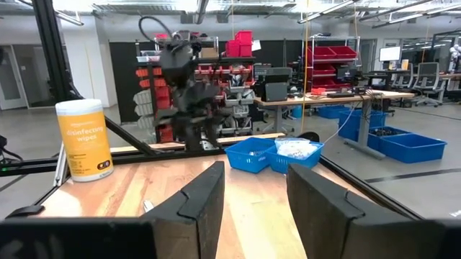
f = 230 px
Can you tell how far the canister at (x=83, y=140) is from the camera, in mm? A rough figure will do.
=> 598 mm or so.
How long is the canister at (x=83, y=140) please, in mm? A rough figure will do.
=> Somewhere around 215 mm.
